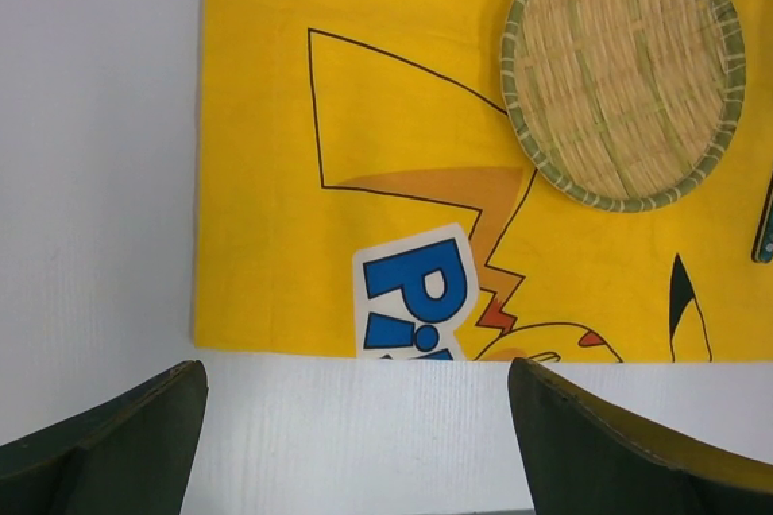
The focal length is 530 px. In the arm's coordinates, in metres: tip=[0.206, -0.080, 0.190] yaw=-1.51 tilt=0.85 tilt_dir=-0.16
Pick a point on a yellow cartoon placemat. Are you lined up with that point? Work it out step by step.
Yellow cartoon placemat: pixel (382, 223)
Spot straight below the gripper: (290, 323)
Gap right in the picture ≈ 0.057 m
Gap up in the picture ≈ 0.062 m
Picture right, in the arm's axes = (cos(yaw), sin(yaw)) = (cos(-1.51), sin(-1.51)) = (0.061, -0.998)
Picture up, in the arm's axes = (-sin(yaw), cos(yaw)) = (0.998, 0.061)
Move = gap right × picture right + gap up × picture up = 0.057 × (0.061, -0.998) + 0.062 × (0.998, 0.061) = (0.065, -0.053) m
New position = tip + move = (0.206, -0.080) + (0.065, -0.053) = (0.271, -0.133) m
Distance to move = √(0.065² + (-0.053)²) = 0.084 m
Lined up (within 0.02 m)? 0.084 ≥ 0.02, so no
